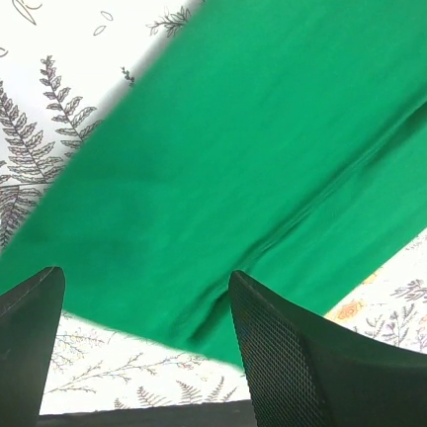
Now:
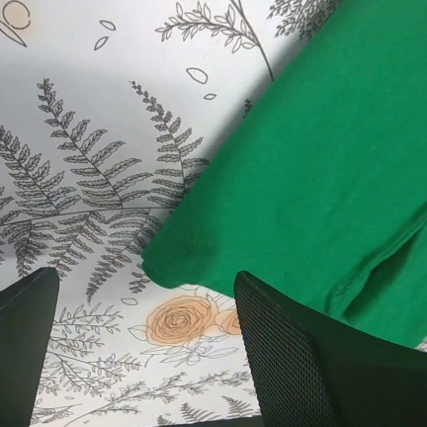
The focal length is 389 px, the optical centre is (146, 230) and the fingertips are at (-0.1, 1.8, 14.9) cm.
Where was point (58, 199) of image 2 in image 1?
[46, 167]
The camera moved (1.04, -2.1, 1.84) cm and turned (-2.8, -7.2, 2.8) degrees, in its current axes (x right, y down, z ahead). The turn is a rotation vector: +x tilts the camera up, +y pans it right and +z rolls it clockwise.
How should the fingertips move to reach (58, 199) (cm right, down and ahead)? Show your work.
Match in image 1: (46, 167)
Lens distortion: small
Without the rotation = (46, 167) rotated by (2.8, 7.2, -2.8) degrees = (93, 153)
Parallax in y = 153 - 199 = -46 px
Pixels from centre = 153 - 230 = -77 px
Depth = (focal length * move down - pixels from centre * move ahead) / parallax = (389 * (-2.1) - (-77) * 1.84) / (-46) = (-816.9 - (-141.68)) / (-46) = -675.22 / (-46) = 14.7 cm
Right of the camera = (x - centre x) * depth / focal length = (58 - 146) * 14.7 / 389 = -3.3 cm
Down from the camera = (y - centre y) * depth / focal length = (199 - 230) * 14.7 / 389 = -1.2 cm
Offset = (right, down, depth) - fingertips = (-3.3, -1.2, 14.7) - (-0.1, 1.8, 14.9) = (-3.2, -3.0, -0.2) cm
If I closed now, would that point be between the fingertips? no
